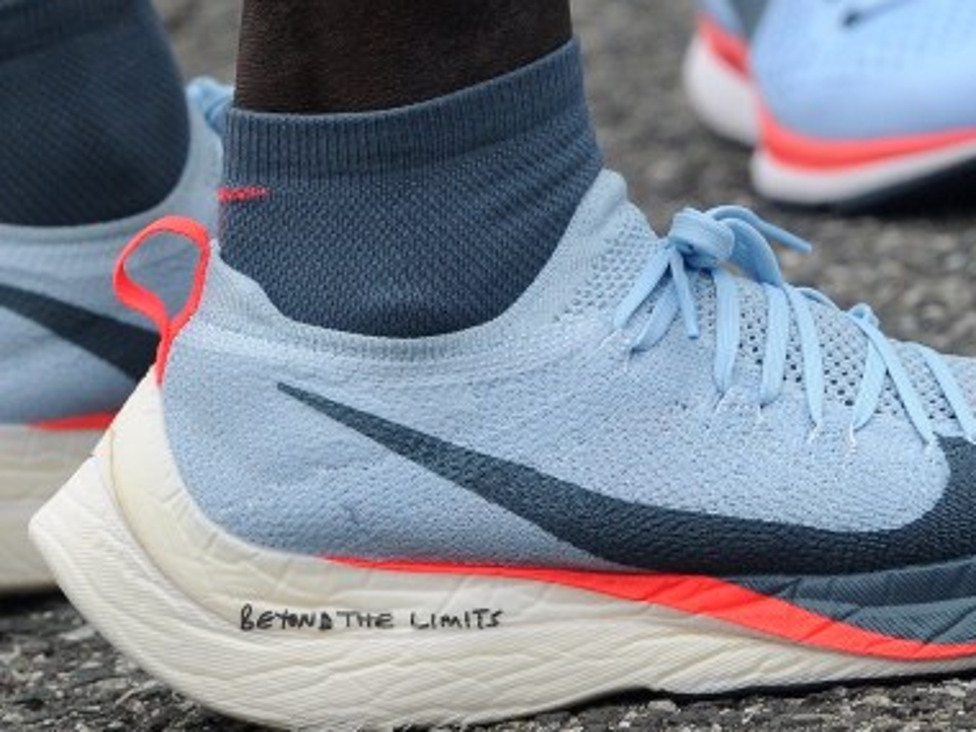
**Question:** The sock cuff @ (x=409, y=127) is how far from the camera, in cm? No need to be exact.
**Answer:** 77 centimeters.

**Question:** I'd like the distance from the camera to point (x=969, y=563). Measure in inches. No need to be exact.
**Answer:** 31 inches.

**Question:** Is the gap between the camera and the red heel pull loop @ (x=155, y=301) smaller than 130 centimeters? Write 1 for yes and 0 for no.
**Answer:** 1

